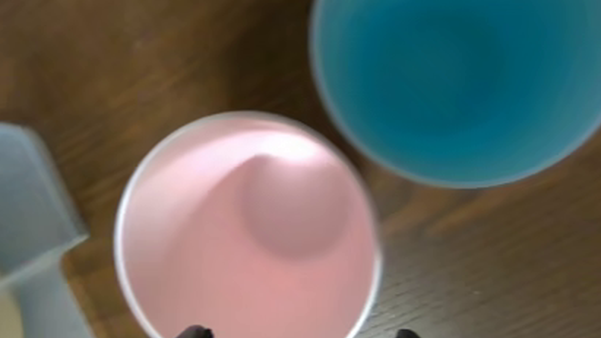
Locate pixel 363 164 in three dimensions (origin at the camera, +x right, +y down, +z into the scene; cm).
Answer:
(2.7, -0.2, 20.6)

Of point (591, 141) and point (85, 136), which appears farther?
point (85, 136)

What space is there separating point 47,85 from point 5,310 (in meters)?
0.111

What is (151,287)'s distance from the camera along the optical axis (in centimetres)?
14.5

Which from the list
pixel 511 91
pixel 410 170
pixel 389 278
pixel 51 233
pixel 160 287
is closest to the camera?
pixel 410 170

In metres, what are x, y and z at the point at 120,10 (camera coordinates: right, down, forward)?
(-0.082, -0.072, 0.219)

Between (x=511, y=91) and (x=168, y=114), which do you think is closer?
(x=511, y=91)

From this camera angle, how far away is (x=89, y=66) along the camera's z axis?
0.224 meters

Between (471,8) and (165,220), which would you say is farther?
(471,8)

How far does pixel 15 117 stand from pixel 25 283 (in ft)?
0.271

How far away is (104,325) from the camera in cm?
23.3

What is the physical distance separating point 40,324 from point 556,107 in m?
0.247

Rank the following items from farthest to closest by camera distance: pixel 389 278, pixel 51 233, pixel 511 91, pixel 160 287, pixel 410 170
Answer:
pixel 51 233
pixel 389 278
pixel 511 91
pixel 160 287
pixel 410 170

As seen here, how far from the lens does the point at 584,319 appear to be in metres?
0.196

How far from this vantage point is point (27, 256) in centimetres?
23.2

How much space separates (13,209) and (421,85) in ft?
0.661

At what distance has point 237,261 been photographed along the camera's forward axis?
197 mm

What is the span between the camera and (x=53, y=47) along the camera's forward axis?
0.741 ft

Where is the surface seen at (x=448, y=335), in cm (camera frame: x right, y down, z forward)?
(6.5, 7.4, 20.6)

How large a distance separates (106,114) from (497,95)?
17.3 cm

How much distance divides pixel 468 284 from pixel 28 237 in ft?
0.688

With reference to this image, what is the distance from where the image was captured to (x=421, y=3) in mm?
192

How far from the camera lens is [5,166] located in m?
0.230
